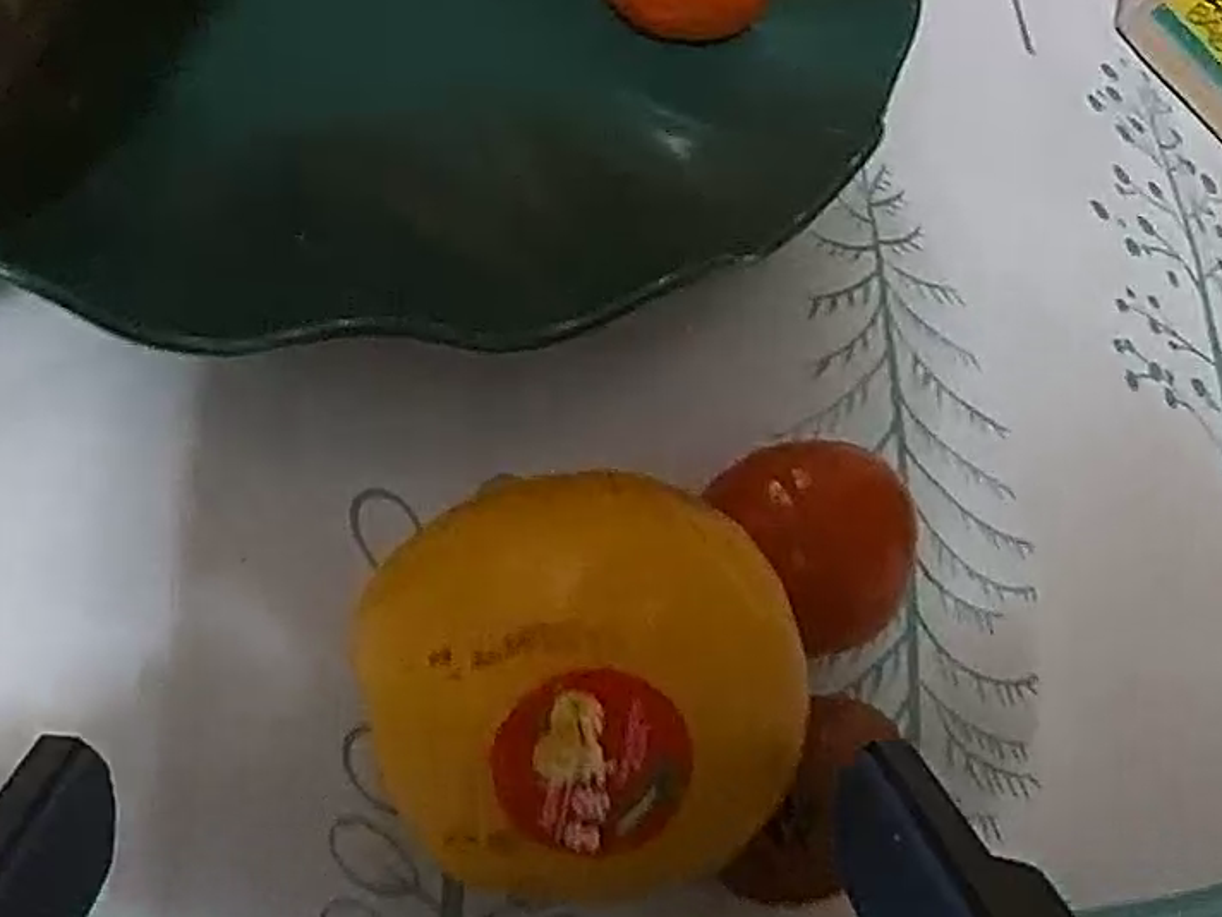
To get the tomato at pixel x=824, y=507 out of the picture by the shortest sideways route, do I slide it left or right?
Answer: Right.
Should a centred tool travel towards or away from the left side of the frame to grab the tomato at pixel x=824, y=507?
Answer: Away from.
